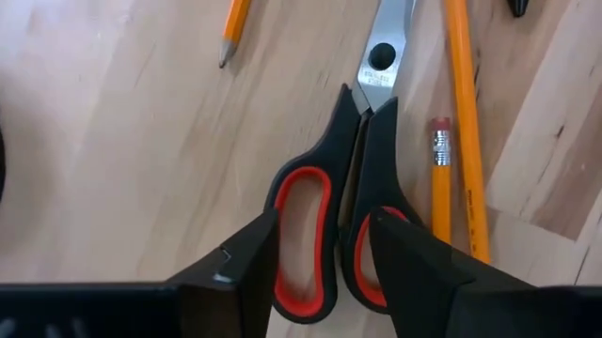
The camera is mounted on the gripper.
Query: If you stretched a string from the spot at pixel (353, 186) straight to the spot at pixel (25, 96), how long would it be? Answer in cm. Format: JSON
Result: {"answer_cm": 16.1}
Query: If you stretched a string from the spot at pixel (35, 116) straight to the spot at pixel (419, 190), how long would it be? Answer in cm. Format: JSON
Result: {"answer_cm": 18.4}
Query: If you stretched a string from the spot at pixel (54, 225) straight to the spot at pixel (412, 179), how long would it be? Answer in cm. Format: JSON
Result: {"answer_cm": 17.2}
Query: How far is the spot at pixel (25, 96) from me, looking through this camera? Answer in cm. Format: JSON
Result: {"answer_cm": 14.4}
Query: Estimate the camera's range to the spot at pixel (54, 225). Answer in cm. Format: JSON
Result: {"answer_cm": 14.7}
